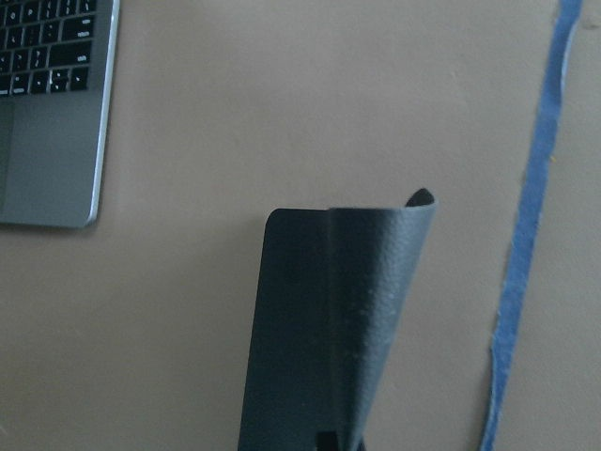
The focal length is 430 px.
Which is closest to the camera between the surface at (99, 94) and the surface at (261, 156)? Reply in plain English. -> The surface at (261, 156), it seems.
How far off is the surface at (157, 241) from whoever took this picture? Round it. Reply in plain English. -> Maybe 0.27m.
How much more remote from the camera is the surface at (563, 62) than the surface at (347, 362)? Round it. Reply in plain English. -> By about 0.04m.
